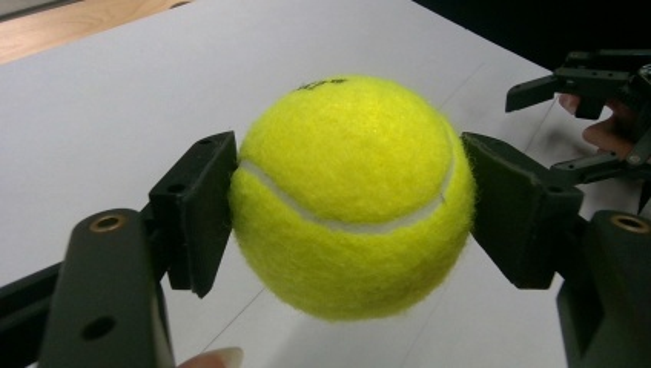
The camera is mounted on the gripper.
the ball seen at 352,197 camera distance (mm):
62
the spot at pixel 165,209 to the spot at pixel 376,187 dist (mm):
44
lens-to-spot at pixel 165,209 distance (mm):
70
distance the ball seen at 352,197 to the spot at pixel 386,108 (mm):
20
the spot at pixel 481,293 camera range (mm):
233
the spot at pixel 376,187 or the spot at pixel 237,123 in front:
spot at pixel 376,187
